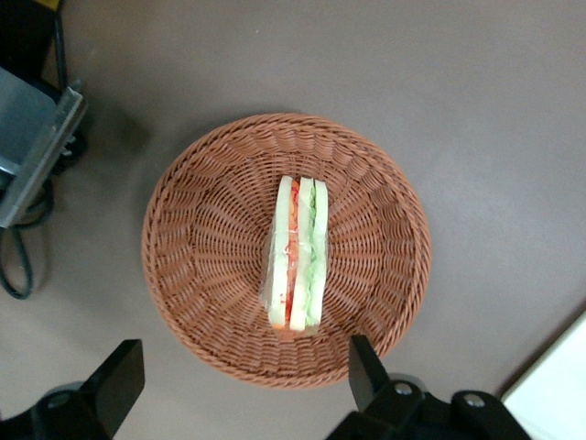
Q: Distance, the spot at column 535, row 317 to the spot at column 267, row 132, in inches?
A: Approximately 14.8 inches.
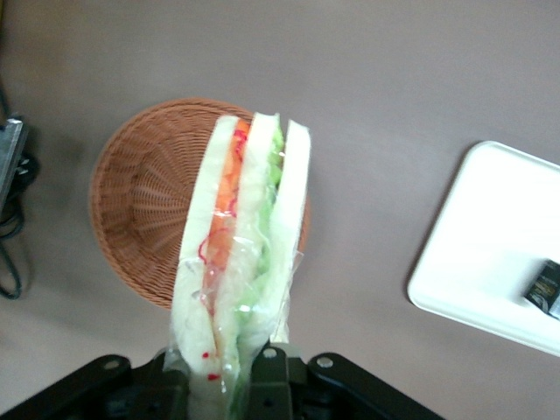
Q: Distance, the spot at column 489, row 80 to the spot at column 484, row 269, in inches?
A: Approximately 10.9 inches.
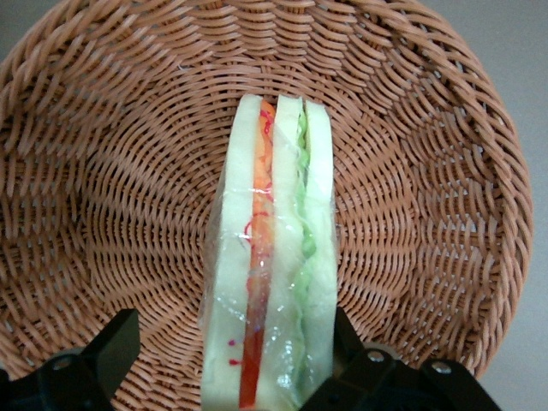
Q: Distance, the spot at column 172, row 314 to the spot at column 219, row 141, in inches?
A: Approximately 4.7 inches.
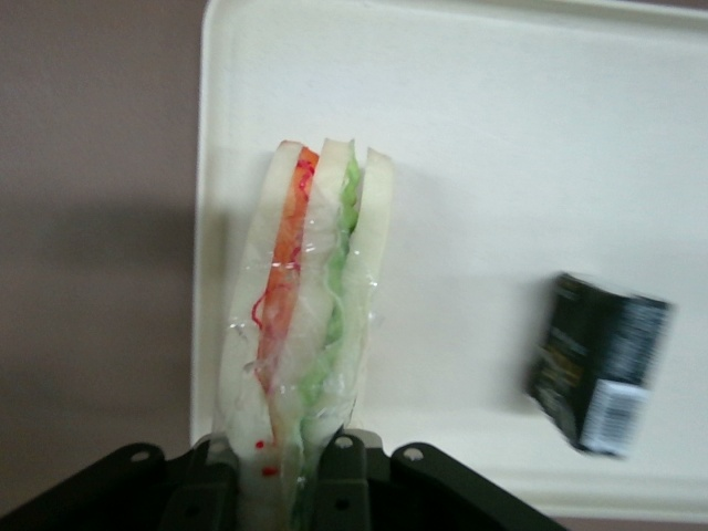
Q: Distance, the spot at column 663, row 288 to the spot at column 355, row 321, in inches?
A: Approximately 7.9 inches.
